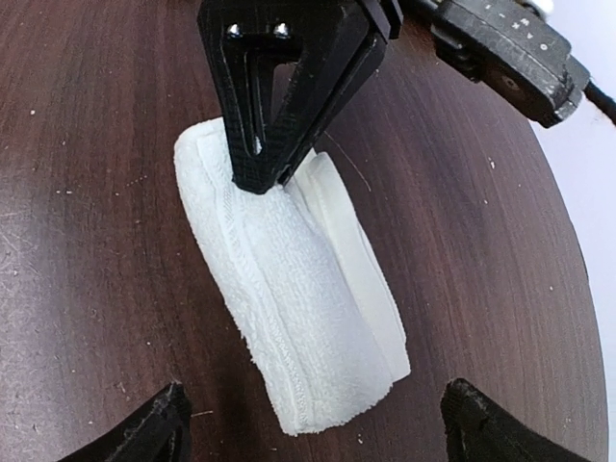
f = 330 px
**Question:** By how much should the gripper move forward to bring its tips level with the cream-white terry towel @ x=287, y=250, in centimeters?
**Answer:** about 3.5 cm

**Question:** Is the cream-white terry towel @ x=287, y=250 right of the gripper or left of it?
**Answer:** left

